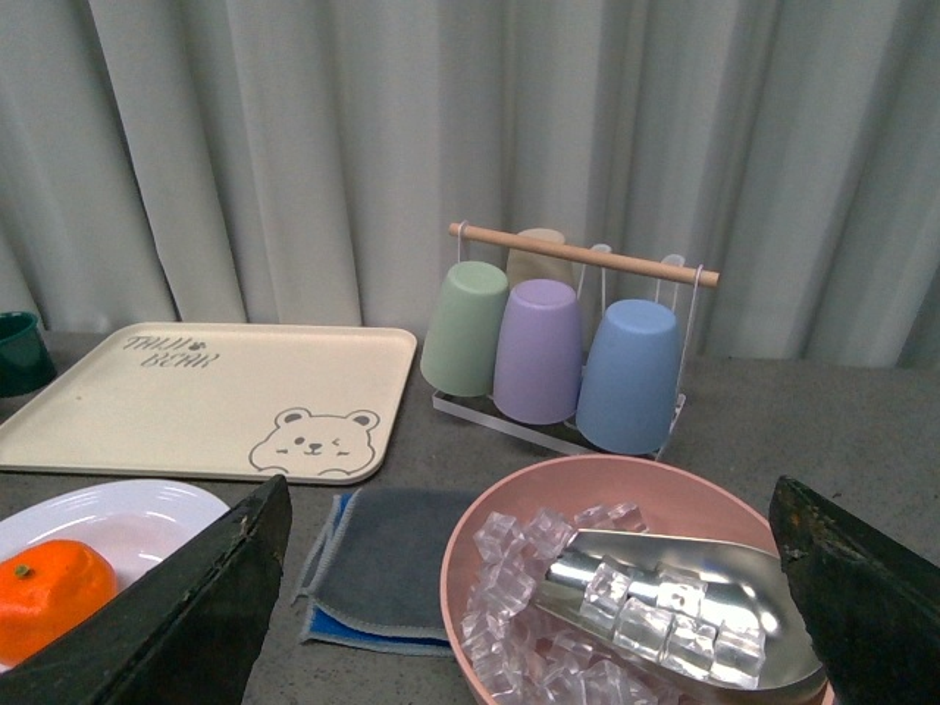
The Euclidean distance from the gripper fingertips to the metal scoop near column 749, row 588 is eleven inches.
